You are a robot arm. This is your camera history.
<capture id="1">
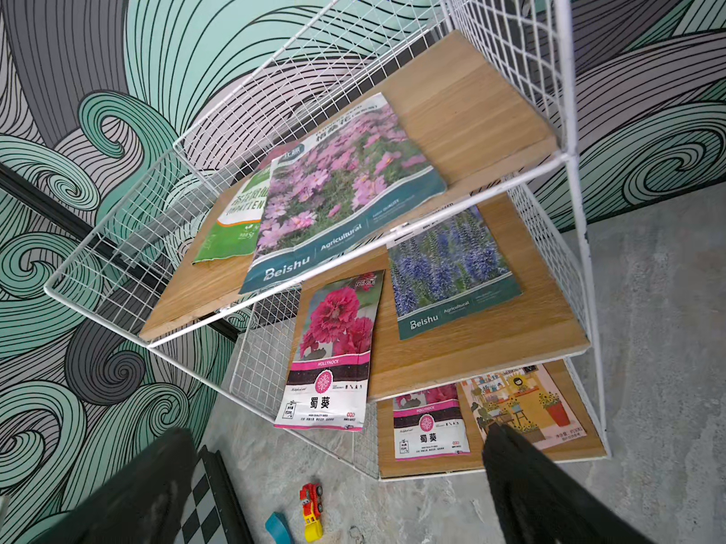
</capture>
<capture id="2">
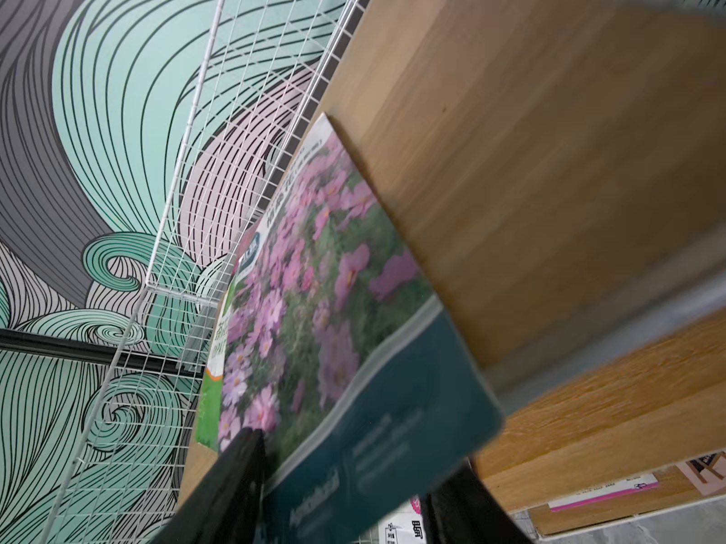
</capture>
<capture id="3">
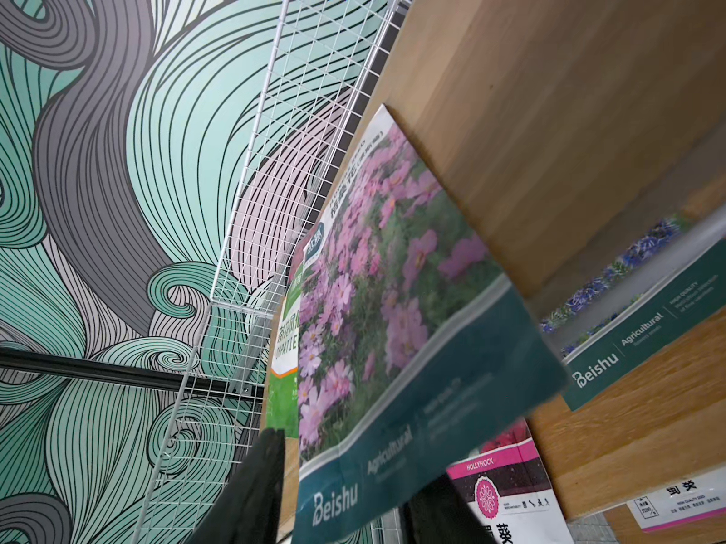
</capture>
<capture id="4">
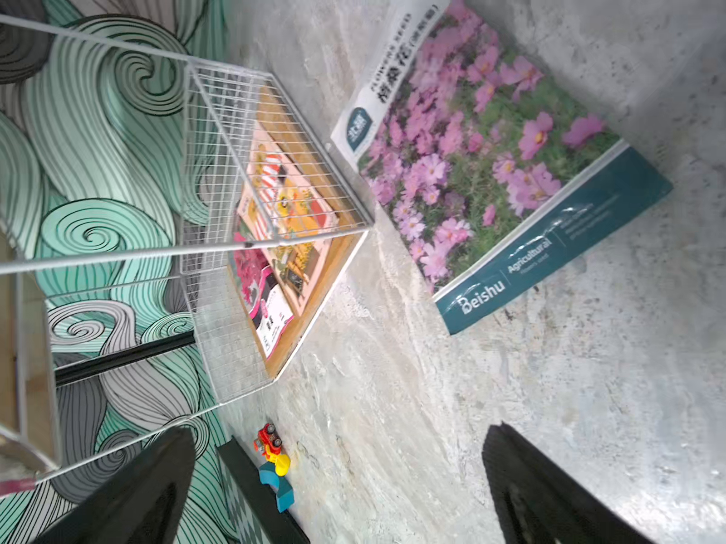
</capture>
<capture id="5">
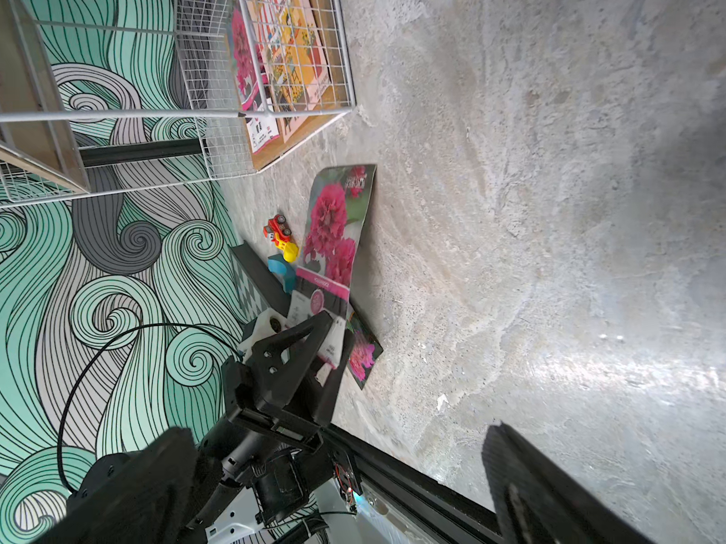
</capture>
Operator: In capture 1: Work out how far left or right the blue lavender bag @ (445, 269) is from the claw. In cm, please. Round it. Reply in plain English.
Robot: Just about 11 cm to the right.
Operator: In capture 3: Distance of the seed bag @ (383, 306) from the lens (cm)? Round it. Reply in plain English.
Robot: Maybe 11 cm.
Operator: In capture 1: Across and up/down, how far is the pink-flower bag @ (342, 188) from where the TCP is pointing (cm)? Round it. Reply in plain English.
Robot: Translate 0 cm to the right and 5 cm up.
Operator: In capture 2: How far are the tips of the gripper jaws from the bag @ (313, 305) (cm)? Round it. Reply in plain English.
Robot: I estimate 4 cm.
